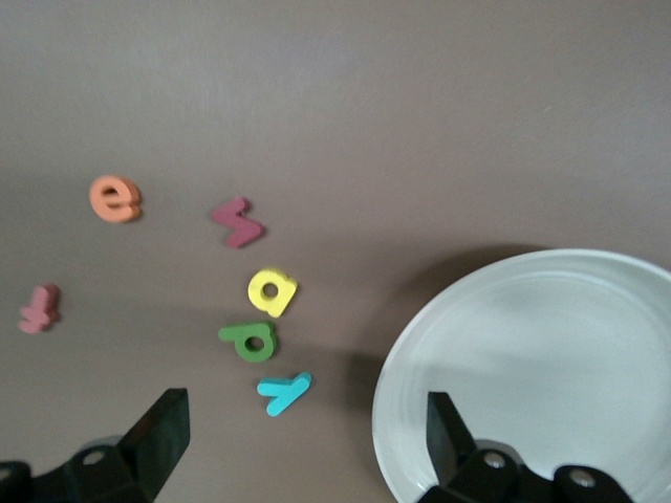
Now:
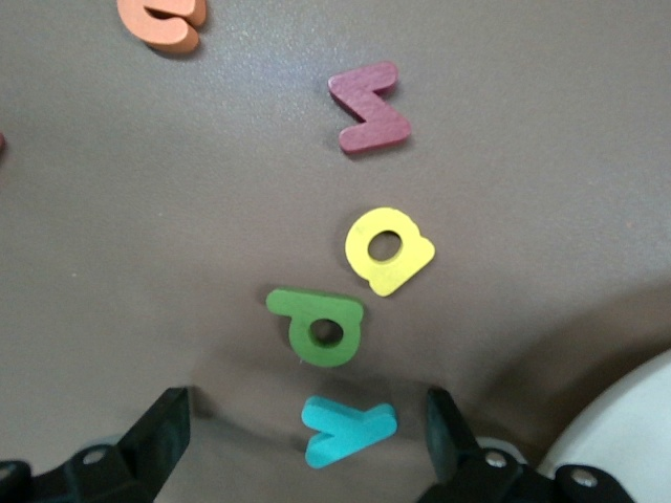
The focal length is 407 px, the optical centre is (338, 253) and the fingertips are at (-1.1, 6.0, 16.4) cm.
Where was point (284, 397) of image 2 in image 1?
[245, 382]
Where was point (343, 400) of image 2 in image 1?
[277, 376]
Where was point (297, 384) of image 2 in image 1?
[250, 373]
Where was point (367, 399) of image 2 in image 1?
[290, 372]
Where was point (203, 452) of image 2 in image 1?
[206, 421]
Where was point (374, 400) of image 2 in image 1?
[294, 372]
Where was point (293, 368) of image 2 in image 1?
[245, 366]
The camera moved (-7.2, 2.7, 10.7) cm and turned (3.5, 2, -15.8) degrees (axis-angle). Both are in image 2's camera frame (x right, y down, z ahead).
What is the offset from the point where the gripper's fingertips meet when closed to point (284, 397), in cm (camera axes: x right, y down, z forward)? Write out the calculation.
In image 1: (245, 382)
Lens distortion: small
Without the rotation = (245, 382) rotated by (-3.5, -2, 15.8) degrees = (192, 378)
Shift in x = 192 − 284 = -92 px
Pixels from centre = 192 − 338 = -146 px
Depth = (focal length × move right − pixels from centre × move ahead) / shift = (407 × (-7.2) − (-146) × 10.7) / (-92) = (-2930.4 − (-1562.2)) / (-92) = -1368.2 / (-92) = 14.9 cm
Right of the camera = (x − centre x) × depth / focal length = (284 − 338) × 14.9 / 407 = -2.0 cm
Down from the camera = (y − centre y) × depth / focal length = (397 − 253) × 14.9 / 407 = 5.3 cm
From the fingertips = (right, down, depth) − fingertips = (-2.0, 5.3, 14.9) − (-1.1, 6.0, 16.4) = (-0.9, -0.7, -1.5) cm
Would the fingertips close on that exact spot? yes
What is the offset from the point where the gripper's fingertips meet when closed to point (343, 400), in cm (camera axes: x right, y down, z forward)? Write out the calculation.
In image 1: (277, 376)
Lens distortion: small
Without the rotation = (277, 376) rotated by (-3.5, -2, 15.8) degrees = (226, 380)
Shift in x = 226 − 343 = -117 px
Pixels from centre = 226 − 338 = -112 px
Depth = (focal length × move right − pixels from centre × move ahead) / shift = (407 × (-7.2) − (-112) × 10.7) / (-117) = (-2930.4 − (-1198.4)) / (-117) = -1732 / (-117) = 14.8 cm
Right of the camera = (x − centre x) × depth / focal length = (343 − 338) × 14.8 / 407 = 0.2 cm
Down from the camera = (y − centre y) × depth / focal length = (400 − 253) × 14.8 / 407 = 5.3 cm
From the fingertips = (right, down, depth) − fingertips = (0.2, 5.3, 14.8) − (-1.1, 6.0, 16.4) = (1.3, -0.7, -1.6) cm
Would the fingertips close on that exact spot? yes
